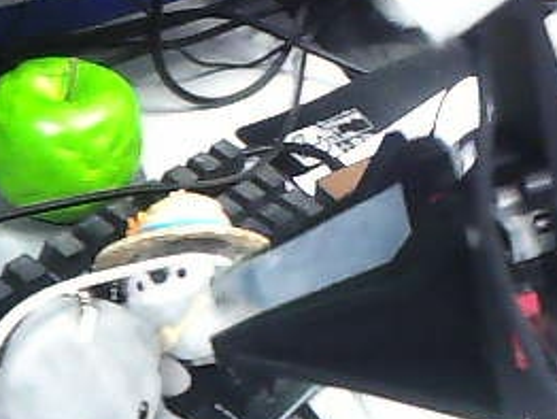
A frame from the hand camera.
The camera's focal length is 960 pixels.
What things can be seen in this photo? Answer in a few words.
Green apple, keyboard, cables, small figure with a straw hat, rounded pale object, dark gripper
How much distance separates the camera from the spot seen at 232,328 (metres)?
0.28
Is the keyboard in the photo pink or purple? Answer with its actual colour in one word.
Black
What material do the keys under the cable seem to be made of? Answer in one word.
Plastic
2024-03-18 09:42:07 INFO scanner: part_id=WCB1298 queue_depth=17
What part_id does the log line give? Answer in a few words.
WCB1298
